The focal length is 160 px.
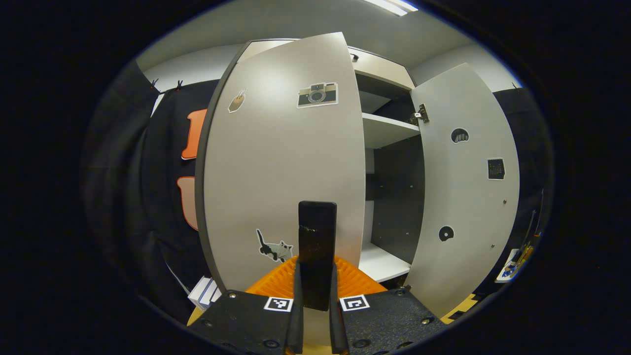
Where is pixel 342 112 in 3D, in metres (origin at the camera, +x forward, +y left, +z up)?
(0.175, -0.034, 0.093)

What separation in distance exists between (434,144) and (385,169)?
257mm

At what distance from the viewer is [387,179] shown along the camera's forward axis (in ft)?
1.726

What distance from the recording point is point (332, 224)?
0.383 ft

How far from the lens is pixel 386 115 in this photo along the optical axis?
46.5 cm

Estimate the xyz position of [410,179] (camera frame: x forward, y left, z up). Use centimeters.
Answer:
(40.8, -28.4, 0.2)

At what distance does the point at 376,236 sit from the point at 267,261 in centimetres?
53.2

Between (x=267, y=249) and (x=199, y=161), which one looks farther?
(x=199, y=161)

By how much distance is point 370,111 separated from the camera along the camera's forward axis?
52.6cm

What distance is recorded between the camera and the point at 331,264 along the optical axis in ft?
0.362

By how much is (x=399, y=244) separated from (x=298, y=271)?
45.9 cm

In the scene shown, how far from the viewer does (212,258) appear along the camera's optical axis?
18.8 centimetres

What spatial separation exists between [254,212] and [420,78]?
56.9 centimetres

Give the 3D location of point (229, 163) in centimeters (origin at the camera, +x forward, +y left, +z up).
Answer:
(19.1, 11.5, 2.4)

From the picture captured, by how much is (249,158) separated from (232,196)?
2.41 inches

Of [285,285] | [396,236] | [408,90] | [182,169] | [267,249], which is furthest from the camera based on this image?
[182,169]

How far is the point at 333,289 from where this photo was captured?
0.079 metres

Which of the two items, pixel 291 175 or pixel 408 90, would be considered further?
pixel 408 90

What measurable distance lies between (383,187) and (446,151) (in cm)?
31.5

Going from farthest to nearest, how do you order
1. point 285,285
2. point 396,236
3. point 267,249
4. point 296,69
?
point 396,236
point 296,69
point 267,249
point 285,285

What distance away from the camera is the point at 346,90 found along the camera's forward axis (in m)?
0.179

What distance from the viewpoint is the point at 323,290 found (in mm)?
104

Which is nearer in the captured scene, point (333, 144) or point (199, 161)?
point (333, 144)
